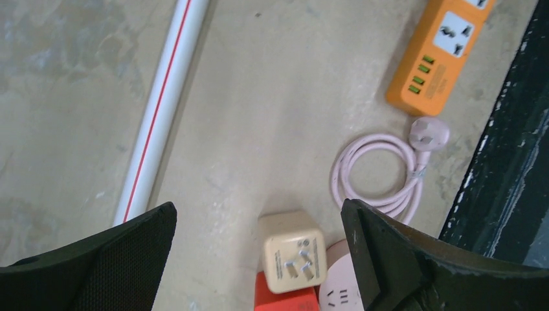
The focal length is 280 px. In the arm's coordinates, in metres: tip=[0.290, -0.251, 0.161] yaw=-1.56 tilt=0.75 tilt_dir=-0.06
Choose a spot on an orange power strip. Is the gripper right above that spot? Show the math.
Orange power strip: pixel (450, 24)
Going straight down, the gripper lands at: (261, 166)
Error right in the image ~ 0.182 m
Error up in the image ~ 0.141 m
Image right, in the arm's axes = (cos(yaw), sin(yaw)) = (cos(-1.56), sin(-1.56)) = (0.011, -1.000)
Image up, in the arm's axes = (-sin(yaw), cos(yaw)) = (1.000, 0.011)
Move = error right * image right + error up * image up = 0.182 * (0.011, -1.000) + 0.141 * (1.000, 0.011) = (0.143, -0.180) m
Target = tip + move = (0.290, -0.251) + (0.143, -0.180) = (0.433, -0.431) m
Distance to move = sqrt(0.143**2 + (-0.180)**2) = 0.230 m
Lined up (within 0.02 m)? 0.230 >= 0.02, so no
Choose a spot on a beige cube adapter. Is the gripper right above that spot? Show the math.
Beige cube adapter: pixel (291, 233)
Going straight down, the gripper lands at: (261, 166)
Error right in the image ~ 0.025 m
Error up in the image ~ -0.053 m
Image right, in the arm's axes = (cos(yaw), sin(yaw)) = (cos(-1.56), sin(-1.56)) = (0.011, -1.000)
Image up, in the arm's axes = (-sin(yaw), cos(yaw)) = (1.000, 0.011)
Move = error right * image right + error up * image up = 0.025 * (0.011, -1.000) + (-0.053) * (1.000, 0.011) = (-0.053, -0.026) m
Target = tip + move = (0.290, -0.251) + (-0.053, -0.026) = (0.237, -0.277) m
Distance to move = sqrt((-0.053)**2 + (-0.026)**2) = 0.059 m
Lined up (within 0.02 m)? 0.059 >= 0.02, so no
